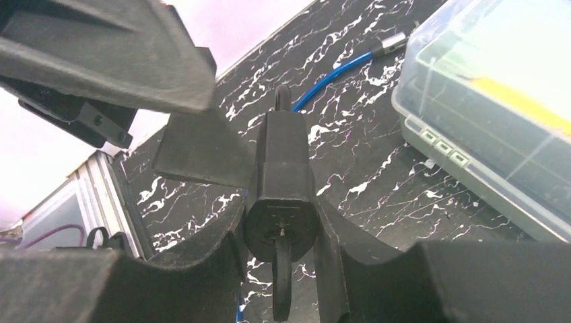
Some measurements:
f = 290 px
**Question:** What depth does the camera see the key at pixel (281, 276) at, in inches? Digits only.
**Answer:** 4.0

**Question:** What depth does the camera see pixel (379, 163) at, in inches? Digits only.
**Answer:** 17.9

**Question:** What depth does the camera see pixel (305, 198) at, in inches? Digits only.
**Answer:** 4.0

**Question:** What depth does the camera see pixel (256, 132) at, in inches? Digits only.
**Answer:** 21.6

